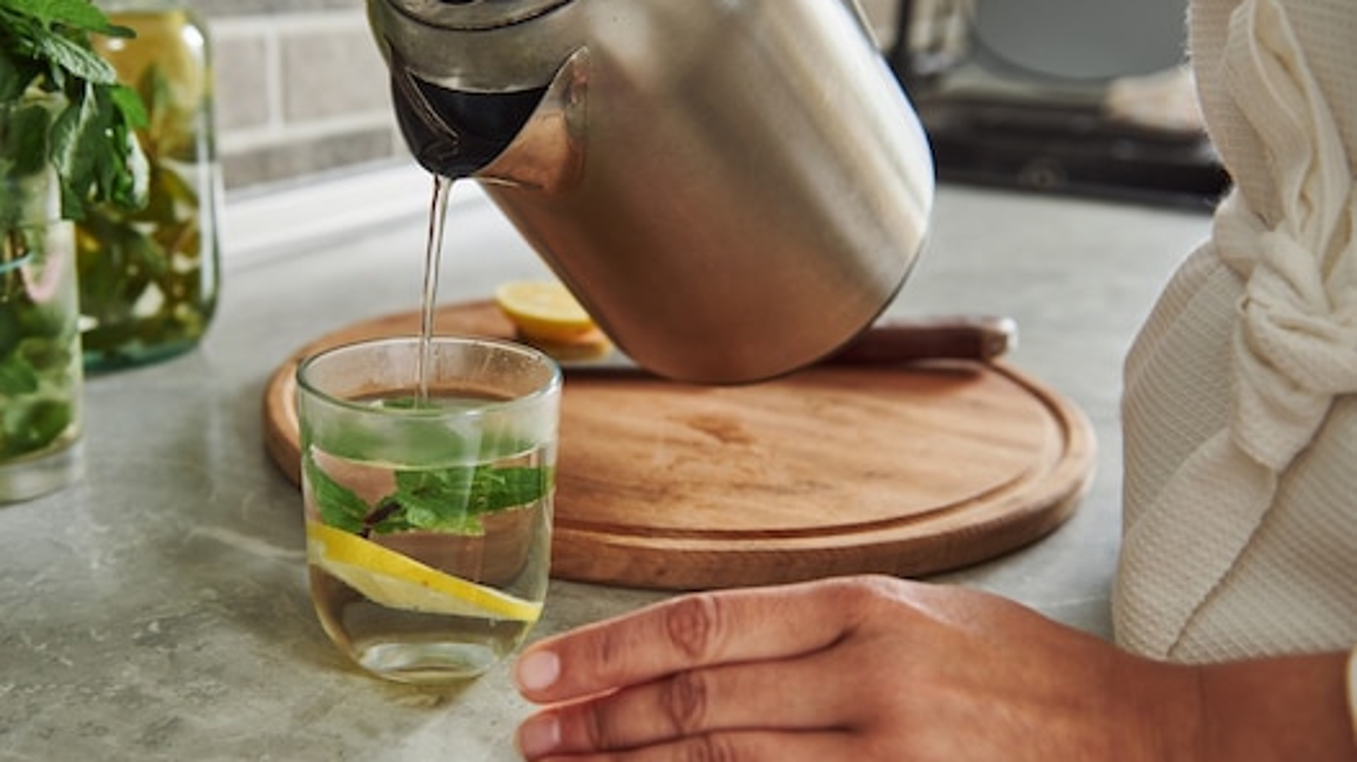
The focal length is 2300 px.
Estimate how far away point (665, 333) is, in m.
0.809
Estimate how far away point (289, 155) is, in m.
1.262
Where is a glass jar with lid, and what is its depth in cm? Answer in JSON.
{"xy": [186, 176], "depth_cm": 97.0}
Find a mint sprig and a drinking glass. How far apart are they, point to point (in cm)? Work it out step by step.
Mint sprig: pixel (428, 498), depth: about 67.3 cm
Drinking glass: pixel (428, 500), depth: about 67.3 cm
Offset in the image plane: about 0.1 cm
Depth offset = 67.3 - 67.3 = 0.0 cm
Total distance = sqrt(offset in the image plane^2 + depth offset^2) = sqrt(0.1^2 + 0.0^2) = 0.1 cm
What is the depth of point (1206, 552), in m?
0.694
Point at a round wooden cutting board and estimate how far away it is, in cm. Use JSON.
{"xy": [781, 467], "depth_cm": 86.0}
